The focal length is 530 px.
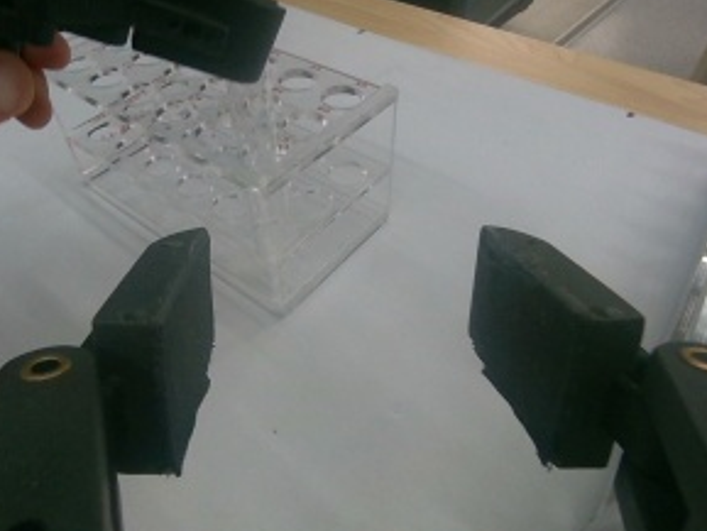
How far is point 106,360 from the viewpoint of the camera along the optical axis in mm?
71

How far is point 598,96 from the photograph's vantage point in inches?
15.37

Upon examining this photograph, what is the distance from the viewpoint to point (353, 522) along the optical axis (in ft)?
0.575

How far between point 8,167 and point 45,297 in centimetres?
11.5

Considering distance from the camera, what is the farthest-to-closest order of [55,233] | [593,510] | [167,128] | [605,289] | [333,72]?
[55,233], [333,72], [167,128], [593,510], [605,289]

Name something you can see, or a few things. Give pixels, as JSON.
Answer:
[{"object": "clear rack", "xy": [277, 165]}]

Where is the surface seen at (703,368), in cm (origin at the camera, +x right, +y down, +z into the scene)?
(4.5, 1.3, 7.3)

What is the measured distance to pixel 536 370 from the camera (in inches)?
3.44

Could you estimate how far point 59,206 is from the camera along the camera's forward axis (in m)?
0.276

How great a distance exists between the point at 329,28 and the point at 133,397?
1.315ft

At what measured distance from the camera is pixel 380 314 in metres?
0.233

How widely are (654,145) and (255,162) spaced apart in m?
0.241

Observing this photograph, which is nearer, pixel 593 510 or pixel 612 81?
pixel 593 510

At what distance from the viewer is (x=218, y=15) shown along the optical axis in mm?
143

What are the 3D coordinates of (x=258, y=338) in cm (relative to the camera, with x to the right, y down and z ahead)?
(-4.1, 3.1, 22.3)

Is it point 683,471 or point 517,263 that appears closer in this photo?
point 683,471

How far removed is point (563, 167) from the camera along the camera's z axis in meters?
0.303

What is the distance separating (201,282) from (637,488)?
0.073 metres
